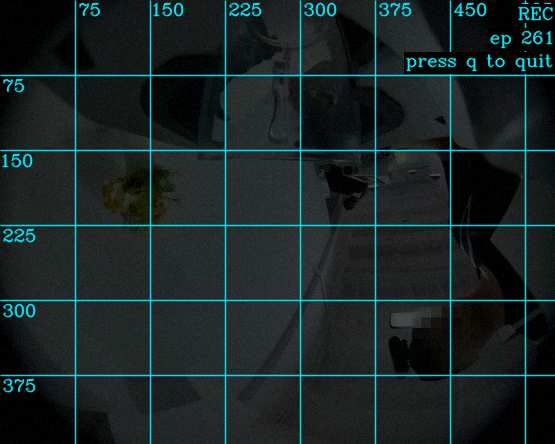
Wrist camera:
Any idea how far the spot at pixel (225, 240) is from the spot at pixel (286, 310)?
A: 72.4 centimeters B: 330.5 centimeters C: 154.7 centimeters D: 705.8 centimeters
A: 72.4 centimeters
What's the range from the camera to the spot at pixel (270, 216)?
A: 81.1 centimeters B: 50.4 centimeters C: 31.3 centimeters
A: 81.1 centimeters
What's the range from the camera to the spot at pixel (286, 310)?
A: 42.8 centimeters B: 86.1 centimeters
B: 86.1 centimeters
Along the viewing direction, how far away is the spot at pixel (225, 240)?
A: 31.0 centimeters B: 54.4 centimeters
B: 54.4 centimeters
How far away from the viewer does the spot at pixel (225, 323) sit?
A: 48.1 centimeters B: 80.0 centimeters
A: 48.1 centimeters
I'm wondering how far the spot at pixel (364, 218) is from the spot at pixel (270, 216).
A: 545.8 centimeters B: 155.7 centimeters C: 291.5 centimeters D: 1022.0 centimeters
A: 545.8 centimeters
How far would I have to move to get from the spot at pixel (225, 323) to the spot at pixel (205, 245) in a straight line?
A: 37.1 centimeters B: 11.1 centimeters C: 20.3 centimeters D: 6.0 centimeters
A: 37.1 centimeters
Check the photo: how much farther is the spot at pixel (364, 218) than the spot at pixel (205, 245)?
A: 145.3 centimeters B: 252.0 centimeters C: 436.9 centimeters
C: 436.9 centimeters
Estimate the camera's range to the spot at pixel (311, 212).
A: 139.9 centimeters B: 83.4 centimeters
A: 139.9 centimeters
